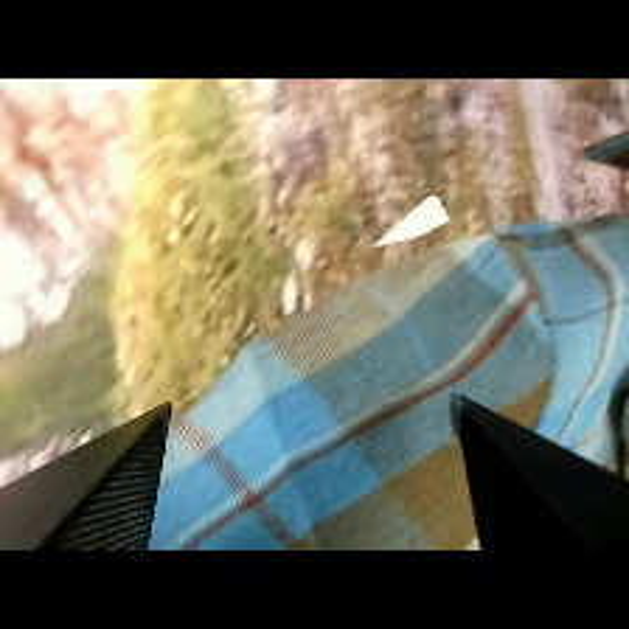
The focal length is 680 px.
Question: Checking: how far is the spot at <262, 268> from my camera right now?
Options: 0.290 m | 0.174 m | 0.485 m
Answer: 0.174 m

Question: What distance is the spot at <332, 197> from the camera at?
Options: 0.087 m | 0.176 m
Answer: 0.176 m

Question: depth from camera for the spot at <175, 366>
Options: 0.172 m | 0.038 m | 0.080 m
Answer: 0.172 m

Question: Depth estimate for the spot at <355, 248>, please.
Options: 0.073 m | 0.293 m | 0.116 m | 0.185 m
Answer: 0.185 m

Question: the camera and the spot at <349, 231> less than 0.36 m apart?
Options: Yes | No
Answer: Yes

